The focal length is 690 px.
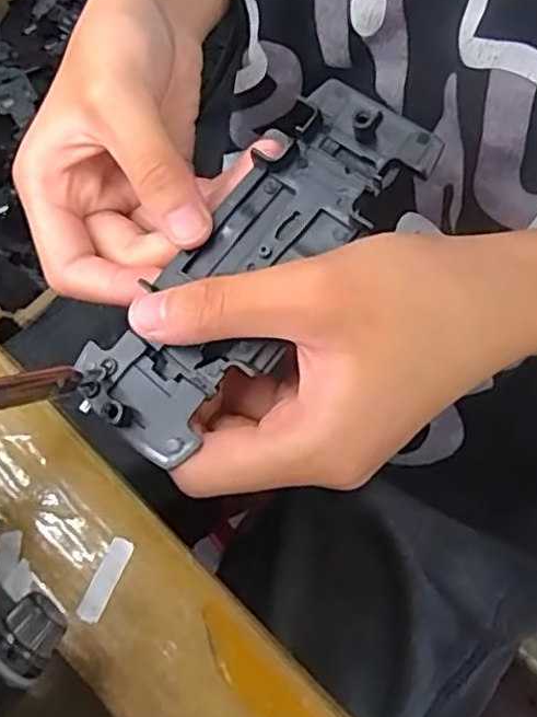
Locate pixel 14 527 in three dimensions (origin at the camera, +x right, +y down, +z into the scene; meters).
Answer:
(-0.067, 0.044, 0.187)

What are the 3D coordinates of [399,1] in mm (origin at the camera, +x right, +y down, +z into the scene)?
(46, -125, 230)

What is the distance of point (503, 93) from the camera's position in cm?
21.8

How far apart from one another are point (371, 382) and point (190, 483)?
0.189 feet

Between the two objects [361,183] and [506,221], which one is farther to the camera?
[506,221]

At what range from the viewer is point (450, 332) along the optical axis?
0.608 ft

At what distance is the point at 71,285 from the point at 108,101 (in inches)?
2.35

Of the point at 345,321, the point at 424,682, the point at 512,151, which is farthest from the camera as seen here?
the point at 424,682

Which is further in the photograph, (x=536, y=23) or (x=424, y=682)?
(x=424, y=682)

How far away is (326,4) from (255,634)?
21.8 cm

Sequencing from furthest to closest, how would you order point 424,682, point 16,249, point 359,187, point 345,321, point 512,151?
point 16,249 > point 424,682 > point 512,151 > point 359,187 > point 345,321

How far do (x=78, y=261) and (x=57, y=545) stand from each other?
0.289 ft

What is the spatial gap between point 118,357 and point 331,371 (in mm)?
65

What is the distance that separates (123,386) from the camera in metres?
0.20

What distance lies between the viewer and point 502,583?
393 millimetres

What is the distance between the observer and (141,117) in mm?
206

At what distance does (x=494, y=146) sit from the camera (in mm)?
234

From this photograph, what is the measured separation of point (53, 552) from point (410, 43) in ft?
0.68

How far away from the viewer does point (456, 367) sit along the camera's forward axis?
0.19m

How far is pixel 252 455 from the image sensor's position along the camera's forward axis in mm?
187

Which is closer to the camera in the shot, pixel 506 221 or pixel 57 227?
pixel 57 227

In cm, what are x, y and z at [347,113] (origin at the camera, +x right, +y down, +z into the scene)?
(2.5, -7.9, 21.4)

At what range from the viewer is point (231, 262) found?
21.1 centimetres
